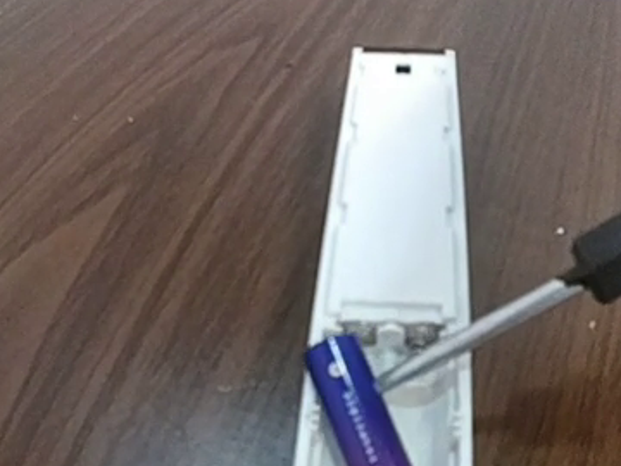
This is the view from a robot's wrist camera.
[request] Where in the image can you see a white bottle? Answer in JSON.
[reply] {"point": null}
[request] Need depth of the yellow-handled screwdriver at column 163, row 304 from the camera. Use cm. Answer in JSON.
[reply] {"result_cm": null}
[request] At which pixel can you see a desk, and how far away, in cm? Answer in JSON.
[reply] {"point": [59, 213], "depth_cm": 14.9}
